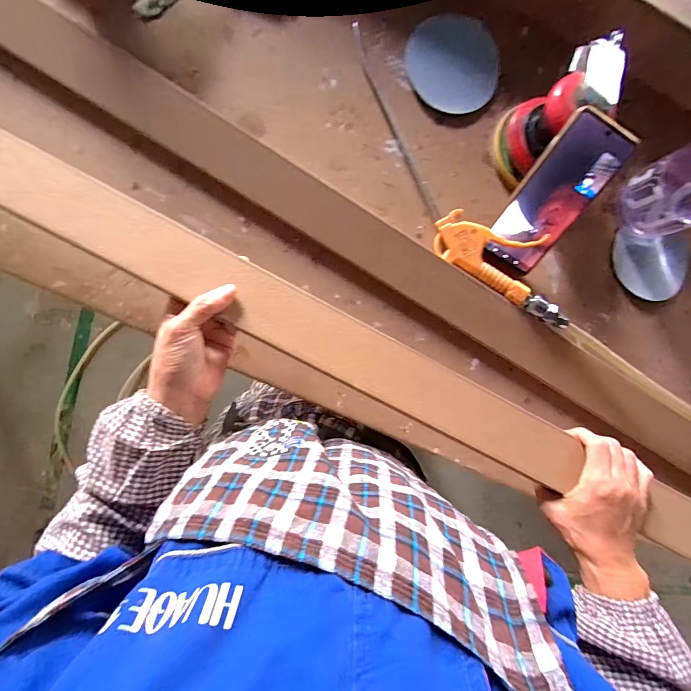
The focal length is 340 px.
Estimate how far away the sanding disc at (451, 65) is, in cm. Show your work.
Edge pixels: (452, 13), (452, 116)
Actual span ≈ 12.6 cm
Span in the image = 116 - 13 = 103 px
Distance from the camera = focal length * actual span / span in the image = 340 * 12.6 / 103 = 41.6 cm
